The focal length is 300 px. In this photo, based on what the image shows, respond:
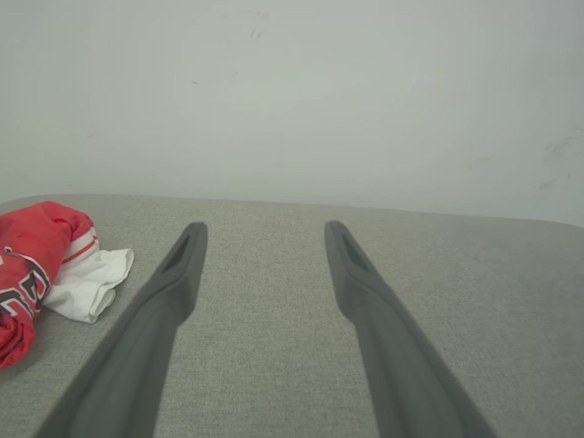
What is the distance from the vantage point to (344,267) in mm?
83

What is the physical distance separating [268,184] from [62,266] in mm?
433

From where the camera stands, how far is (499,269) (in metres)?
0.396

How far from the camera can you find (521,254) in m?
0.438

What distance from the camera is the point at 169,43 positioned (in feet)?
1.629

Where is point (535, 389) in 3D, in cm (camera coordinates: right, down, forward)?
(20.2, 14.2, 25.1)

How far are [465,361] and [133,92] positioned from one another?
627 millimetres

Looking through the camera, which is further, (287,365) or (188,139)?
(188,139)

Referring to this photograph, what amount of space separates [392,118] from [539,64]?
32.6 centimetres

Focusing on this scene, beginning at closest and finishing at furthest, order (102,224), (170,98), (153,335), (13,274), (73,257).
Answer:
(153,335), (13,274), (73,257), (102,224), (170,98)

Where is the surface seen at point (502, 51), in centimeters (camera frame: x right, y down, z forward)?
(41.7, -33.2, 58.4)

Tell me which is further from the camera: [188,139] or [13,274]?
[188,139]

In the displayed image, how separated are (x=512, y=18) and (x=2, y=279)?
84.4 centimetres

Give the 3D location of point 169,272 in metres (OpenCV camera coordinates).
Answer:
(-0.034, 0.015, 0.080)

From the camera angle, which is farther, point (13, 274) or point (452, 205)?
point (452, 205)

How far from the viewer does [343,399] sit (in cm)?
22.2

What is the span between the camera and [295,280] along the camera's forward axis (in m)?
0.321

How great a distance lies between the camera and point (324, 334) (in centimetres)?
26.6

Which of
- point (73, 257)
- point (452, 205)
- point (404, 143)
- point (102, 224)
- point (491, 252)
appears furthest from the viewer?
point (452, 205)

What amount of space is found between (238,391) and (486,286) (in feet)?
1.004

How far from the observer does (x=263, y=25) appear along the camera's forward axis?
1.654 feet

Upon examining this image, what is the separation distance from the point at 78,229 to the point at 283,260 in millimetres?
214

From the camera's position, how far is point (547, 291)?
36.6 centimetres
